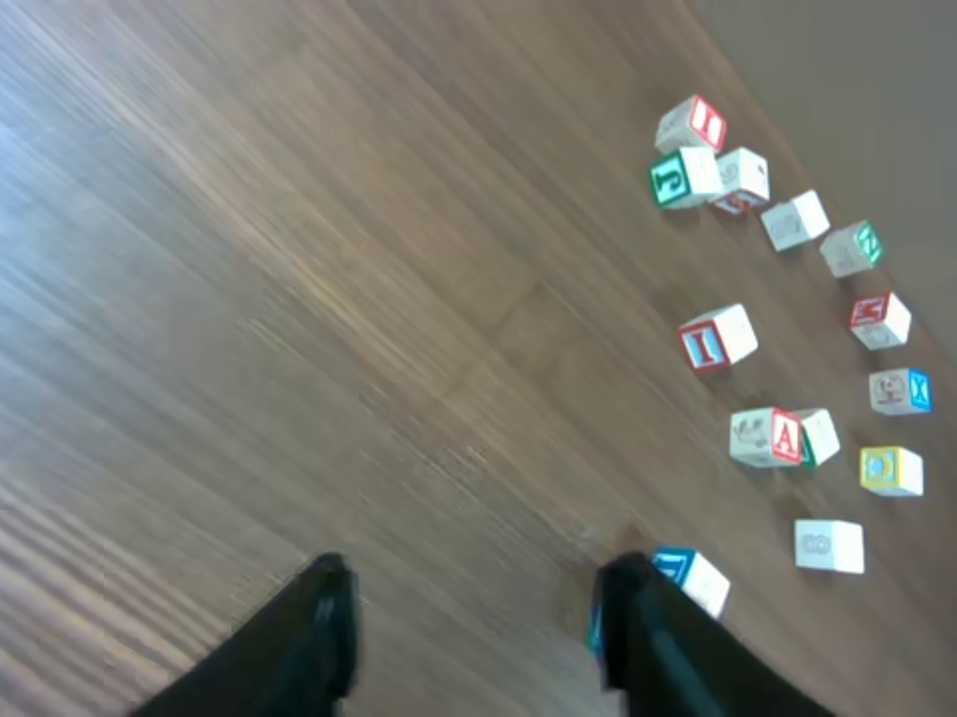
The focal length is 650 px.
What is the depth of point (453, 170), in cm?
33.6
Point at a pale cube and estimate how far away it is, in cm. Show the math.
Pixel: (794, 220)
Edges: (770, 234), (824, 209)
Size in the image = √((824 − 770)² + (234 − 209)²) = 60 px
Actual size ≈ 4.1 cm
Distance = focal length × actual size / size in the image = 650 × 4.1 / 60 = 44.4 cm
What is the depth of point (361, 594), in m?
0.270
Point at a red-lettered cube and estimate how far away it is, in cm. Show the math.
Pixel: (878, 315)
Edges: (850, 328), (911, 315)
Size in the image = √((911 − 850)² + (328 − 315)²) = 62 px
Actual size ≈ 4.7 cm
Distance = focal length × actual size / size in the image = 650 × 4.7 / 62 = 49.3 cm
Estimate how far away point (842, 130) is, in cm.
48.8
